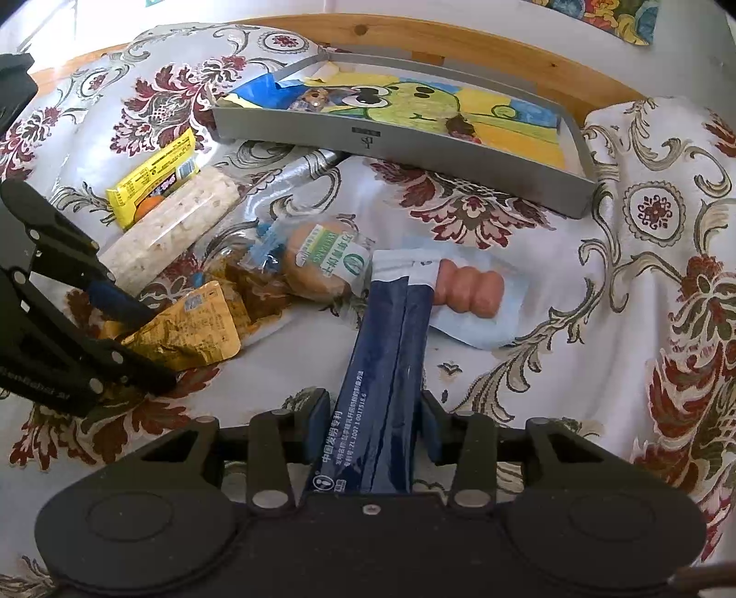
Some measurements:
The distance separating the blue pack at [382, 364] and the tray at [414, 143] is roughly 7 inches.
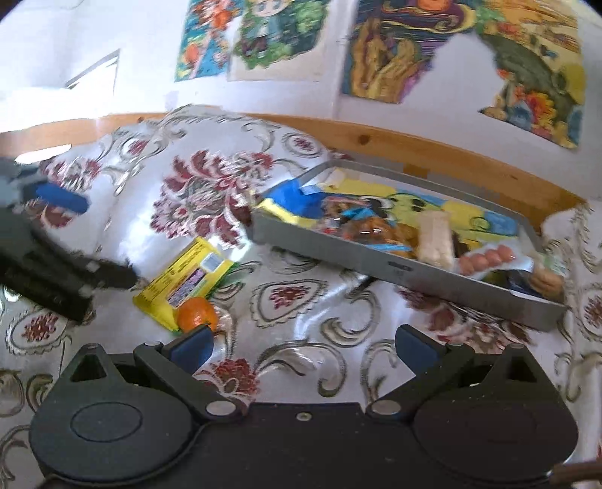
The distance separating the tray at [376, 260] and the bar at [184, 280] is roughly 7 inches.
